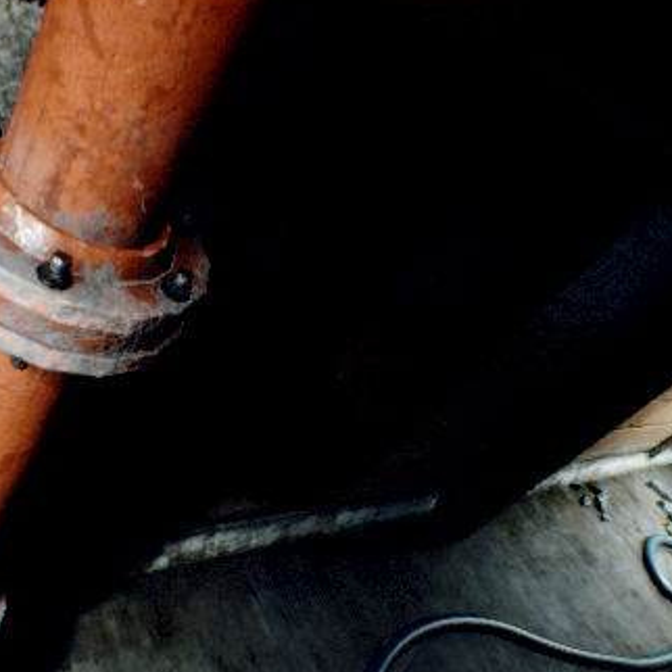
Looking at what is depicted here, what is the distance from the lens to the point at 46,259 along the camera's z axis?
75 centimetres

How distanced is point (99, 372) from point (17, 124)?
0.30 m

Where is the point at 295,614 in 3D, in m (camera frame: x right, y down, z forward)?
(-0.18, 1.29, 2.94)

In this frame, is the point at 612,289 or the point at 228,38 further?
the point at 612,289

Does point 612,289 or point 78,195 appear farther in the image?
point 612,289

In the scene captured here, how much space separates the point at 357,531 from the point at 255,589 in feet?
2.82

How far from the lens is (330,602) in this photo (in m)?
3.14

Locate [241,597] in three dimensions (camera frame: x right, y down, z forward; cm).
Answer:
(-42, 117, 282)

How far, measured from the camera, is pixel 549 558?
4.67 m

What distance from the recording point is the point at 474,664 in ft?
11.3

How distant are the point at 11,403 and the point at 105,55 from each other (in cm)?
49

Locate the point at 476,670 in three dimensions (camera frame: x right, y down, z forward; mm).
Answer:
(720, 1736, 3406)

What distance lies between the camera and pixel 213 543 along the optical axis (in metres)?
2.83

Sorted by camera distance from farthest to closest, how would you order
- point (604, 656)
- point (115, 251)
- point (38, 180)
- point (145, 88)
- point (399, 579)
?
1. point (604, 656)
2. point (399, 579)
3. point (115, 251)
4. point (38, 180)
5. point (145, 88)

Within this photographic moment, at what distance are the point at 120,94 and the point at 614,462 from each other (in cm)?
627

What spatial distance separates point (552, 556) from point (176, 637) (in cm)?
307

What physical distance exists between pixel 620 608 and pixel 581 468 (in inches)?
49.1

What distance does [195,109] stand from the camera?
28.9 inches

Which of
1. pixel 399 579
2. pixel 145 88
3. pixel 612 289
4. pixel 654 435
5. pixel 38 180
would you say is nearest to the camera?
pixel 145 88

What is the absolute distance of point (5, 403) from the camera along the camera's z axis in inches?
35.3

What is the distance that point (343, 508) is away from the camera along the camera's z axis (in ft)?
11.4

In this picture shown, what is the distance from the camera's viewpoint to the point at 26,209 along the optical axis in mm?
748

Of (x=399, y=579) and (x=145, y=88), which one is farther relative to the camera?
(x=399, y=579)
